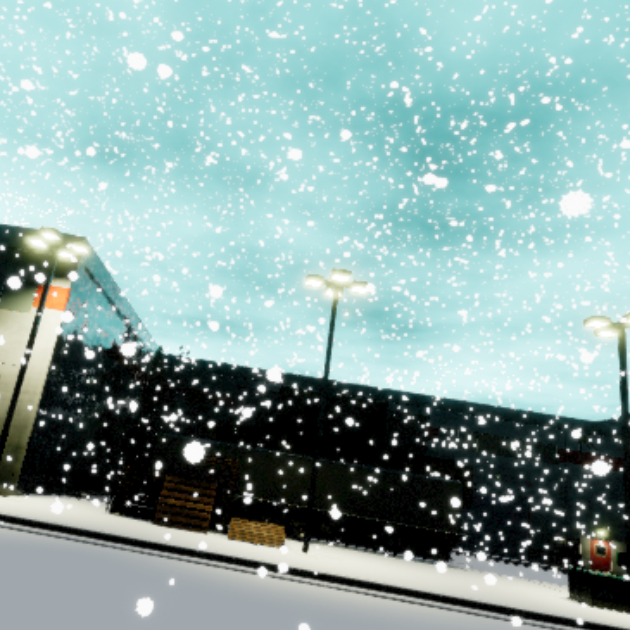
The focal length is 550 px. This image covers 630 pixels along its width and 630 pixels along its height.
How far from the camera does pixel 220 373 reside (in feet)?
144

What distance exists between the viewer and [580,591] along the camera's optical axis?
1949cm

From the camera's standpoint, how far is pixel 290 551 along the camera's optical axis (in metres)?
18.4

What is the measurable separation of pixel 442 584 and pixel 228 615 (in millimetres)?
10147

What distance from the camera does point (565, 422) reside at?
45.9 m

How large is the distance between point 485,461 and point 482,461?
0.26 meters

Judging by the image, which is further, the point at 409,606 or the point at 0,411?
the point at 0,411

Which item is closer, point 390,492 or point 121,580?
point 121,580

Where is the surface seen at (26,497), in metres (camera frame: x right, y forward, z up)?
(-10.40, 18.55, -6.62)

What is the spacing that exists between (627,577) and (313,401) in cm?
1772

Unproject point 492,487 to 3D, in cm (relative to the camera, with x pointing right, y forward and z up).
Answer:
(1293, 4397, -1308)

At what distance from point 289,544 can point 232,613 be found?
40.6 ft

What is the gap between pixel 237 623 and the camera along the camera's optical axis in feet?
28.0

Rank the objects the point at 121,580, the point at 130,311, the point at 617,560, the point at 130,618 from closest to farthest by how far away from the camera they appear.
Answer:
the point at 130,618 → the point at 121,580 → the point at 130,311 → the point at 617,560

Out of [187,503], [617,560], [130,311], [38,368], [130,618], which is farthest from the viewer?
[617,560]

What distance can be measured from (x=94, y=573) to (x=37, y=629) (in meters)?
4.06

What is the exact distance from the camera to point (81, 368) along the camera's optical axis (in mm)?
25672

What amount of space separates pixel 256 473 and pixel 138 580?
56.9 feet

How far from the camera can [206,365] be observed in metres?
43.9

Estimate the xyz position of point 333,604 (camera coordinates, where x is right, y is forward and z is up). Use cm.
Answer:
(31, 1182, -613)

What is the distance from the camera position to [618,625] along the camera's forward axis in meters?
15.0

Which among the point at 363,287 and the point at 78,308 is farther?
the point at 78,308

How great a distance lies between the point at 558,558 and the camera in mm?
41612
